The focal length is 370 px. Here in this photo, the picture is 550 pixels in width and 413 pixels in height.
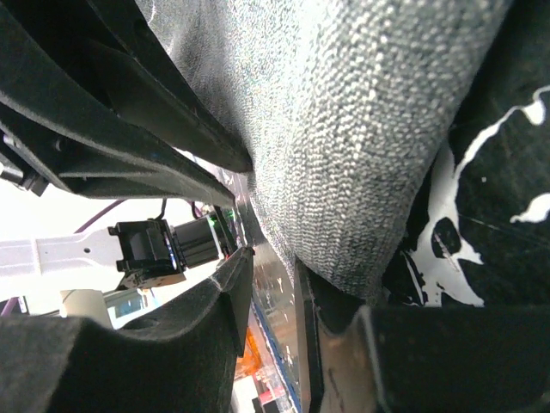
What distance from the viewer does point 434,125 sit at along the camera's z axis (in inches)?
2.48

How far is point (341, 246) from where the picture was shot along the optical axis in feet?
0.330

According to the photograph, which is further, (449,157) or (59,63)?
(59,63)

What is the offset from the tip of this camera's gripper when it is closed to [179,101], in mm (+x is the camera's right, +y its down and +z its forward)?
(-40, -64, 14)

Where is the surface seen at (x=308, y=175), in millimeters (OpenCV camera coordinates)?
(9, -8, 98)

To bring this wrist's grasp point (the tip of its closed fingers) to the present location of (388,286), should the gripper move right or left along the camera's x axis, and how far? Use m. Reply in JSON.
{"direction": "right", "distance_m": 0.034}

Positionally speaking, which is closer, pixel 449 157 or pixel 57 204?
pixel 449 157

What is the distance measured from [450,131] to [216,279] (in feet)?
0.239

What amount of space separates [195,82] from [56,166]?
0.081m

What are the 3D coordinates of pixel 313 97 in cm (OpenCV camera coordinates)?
(0.9, -2.5, 8.4)

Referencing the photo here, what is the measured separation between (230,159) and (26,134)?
0.276 feet

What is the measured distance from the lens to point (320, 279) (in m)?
0.105

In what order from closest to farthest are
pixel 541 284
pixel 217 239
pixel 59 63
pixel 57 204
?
pixel 541 284, pixel 59 63, pixel 217 239, pixel 57 204

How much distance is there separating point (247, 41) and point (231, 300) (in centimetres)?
8.5

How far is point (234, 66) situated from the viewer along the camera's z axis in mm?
149

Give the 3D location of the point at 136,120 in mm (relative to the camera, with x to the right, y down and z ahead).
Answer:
(-67, -42, 184)

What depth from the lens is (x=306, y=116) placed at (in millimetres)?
90

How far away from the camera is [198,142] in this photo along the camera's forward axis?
18.4 cm

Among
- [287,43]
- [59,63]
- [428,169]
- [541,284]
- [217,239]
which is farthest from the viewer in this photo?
[217,239]

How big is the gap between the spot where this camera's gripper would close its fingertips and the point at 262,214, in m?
0.035

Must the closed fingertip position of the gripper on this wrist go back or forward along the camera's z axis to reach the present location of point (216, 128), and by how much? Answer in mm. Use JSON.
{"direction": "forward", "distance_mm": 28}

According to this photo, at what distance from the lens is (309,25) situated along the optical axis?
3.09 inches

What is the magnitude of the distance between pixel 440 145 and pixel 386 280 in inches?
1.99

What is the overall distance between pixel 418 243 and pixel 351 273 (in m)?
0.027

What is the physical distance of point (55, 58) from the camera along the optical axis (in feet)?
0.459

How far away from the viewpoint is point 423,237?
0.082 metres

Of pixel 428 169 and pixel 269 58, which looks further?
pixel 269 58
